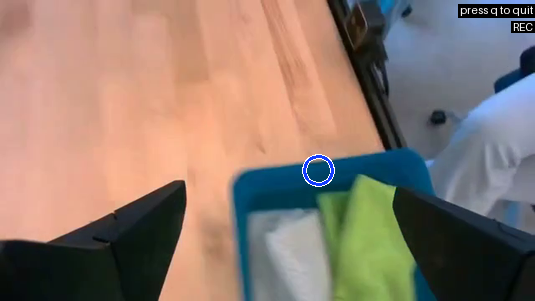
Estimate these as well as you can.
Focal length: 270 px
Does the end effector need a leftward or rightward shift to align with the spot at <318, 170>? Confirmed: right.
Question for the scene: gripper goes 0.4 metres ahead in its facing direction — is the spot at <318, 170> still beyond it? No
